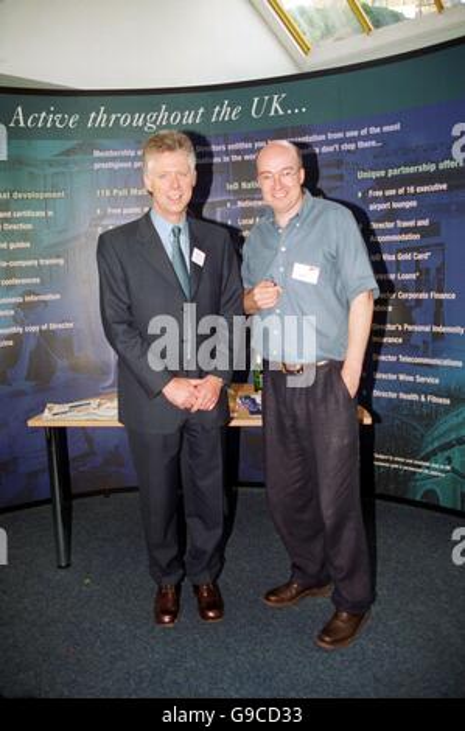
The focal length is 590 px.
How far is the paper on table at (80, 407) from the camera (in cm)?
279.5
